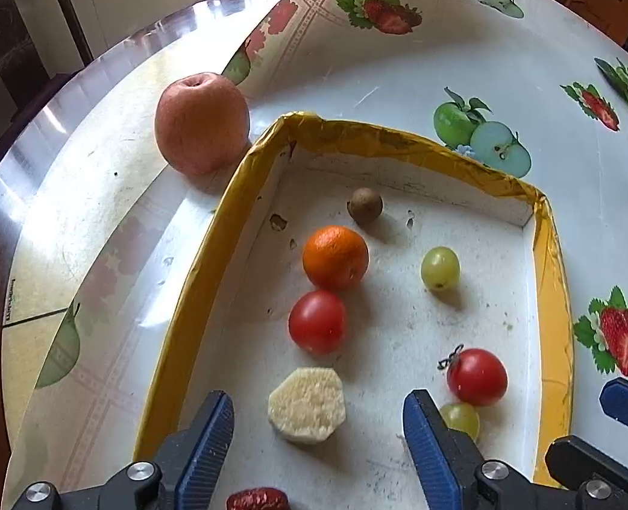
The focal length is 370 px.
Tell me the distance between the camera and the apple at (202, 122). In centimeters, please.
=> approximately 22.2 cm
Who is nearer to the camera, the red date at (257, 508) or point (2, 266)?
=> the red date at (257, 508)
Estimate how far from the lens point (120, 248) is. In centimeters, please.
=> approximately 21.5 cm
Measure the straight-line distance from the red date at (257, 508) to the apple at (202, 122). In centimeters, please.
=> approximately 22.0 cm
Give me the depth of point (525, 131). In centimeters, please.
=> approximately 28.5 cm
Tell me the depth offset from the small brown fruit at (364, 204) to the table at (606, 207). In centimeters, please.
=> approximately 4.2 cm
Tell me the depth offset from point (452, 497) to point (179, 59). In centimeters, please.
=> approximately 34.4 cm
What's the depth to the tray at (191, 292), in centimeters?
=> approximately 15.7 cm
